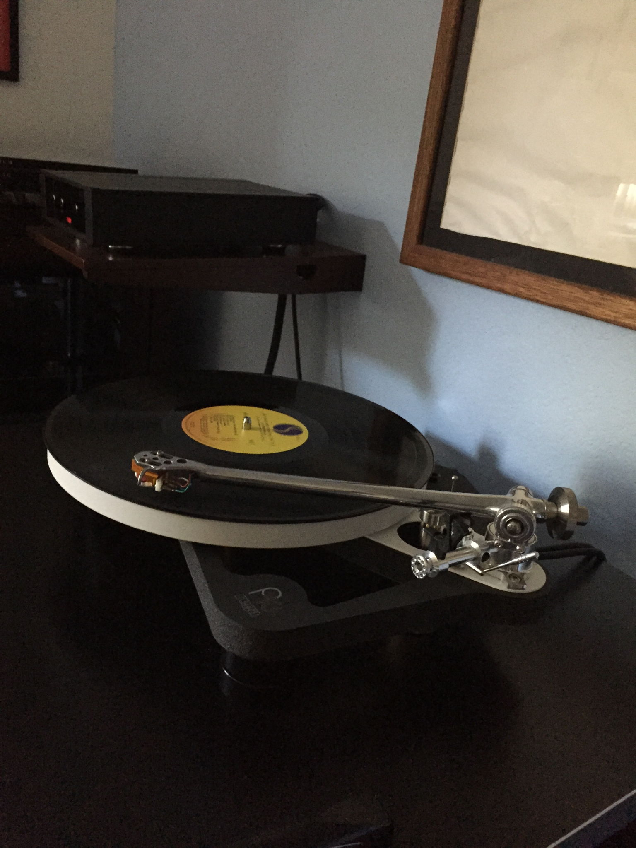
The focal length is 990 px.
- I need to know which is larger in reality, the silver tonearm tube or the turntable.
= turntable
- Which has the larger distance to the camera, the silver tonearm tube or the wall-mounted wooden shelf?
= wall-mounted wooden shelf
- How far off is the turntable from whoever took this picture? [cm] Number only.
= 69.4
